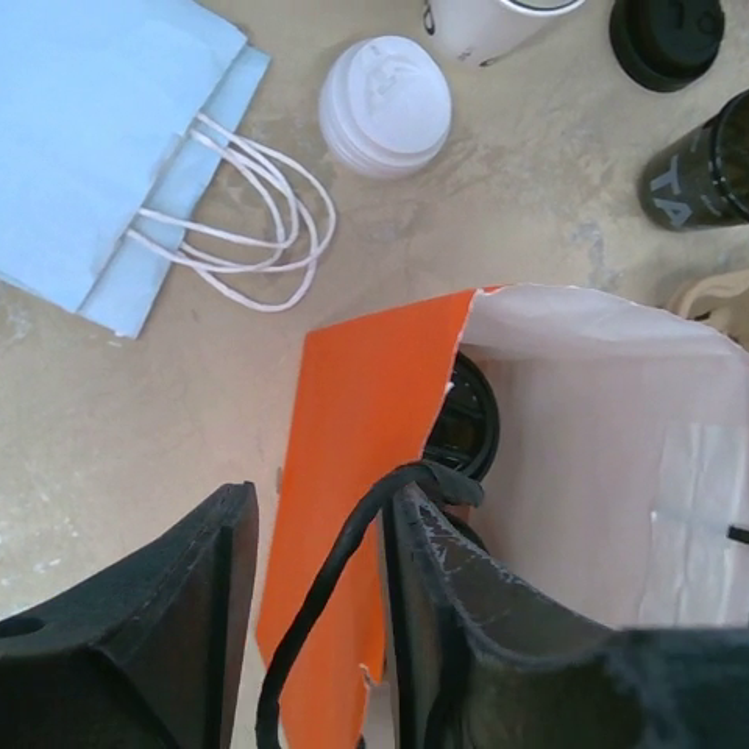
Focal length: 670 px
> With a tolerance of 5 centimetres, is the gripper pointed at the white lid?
no
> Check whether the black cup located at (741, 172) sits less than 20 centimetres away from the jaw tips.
no
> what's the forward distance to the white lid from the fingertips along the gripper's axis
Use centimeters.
35.2 centimetres
